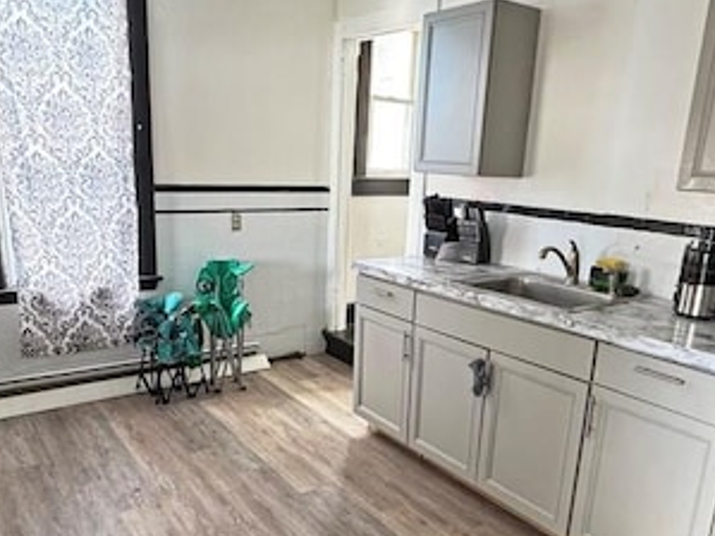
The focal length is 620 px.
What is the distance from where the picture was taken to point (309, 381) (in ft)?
13.1

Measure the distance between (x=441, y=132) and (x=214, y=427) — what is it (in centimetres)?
191

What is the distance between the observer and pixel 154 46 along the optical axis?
11.8 feet

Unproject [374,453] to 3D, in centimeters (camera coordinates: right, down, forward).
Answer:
(8, 94, 304)

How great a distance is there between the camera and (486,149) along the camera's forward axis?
9.41ft

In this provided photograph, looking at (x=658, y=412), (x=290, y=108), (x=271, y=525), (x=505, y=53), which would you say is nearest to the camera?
(x=658, y=412)

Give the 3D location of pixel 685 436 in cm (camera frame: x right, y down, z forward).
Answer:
(100, 52, 188)

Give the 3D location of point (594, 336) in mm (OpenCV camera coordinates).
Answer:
(792, 238, 2085)

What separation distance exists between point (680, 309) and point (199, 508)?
6.61 feet

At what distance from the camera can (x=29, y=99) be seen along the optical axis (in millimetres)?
3175

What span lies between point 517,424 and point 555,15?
70.8 inches

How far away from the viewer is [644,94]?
256 centimetres

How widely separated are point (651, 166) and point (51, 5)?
2.91m

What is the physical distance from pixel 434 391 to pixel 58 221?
7.08 ft

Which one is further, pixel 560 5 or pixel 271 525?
pixel 560 5

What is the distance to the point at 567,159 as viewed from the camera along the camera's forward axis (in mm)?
2852

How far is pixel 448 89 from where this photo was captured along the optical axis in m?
2.98

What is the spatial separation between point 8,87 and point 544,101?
2.58 meters

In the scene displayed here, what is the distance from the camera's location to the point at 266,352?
4283 millimetres

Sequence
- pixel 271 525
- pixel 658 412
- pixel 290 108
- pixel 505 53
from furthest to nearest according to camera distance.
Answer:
pixel 290 108 > pixel 505 53 > pixel 271 525 > pixel 658 412

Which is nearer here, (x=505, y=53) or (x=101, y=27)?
(x=505, y=53)

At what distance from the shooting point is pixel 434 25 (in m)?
3.02

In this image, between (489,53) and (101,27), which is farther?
(101,27)
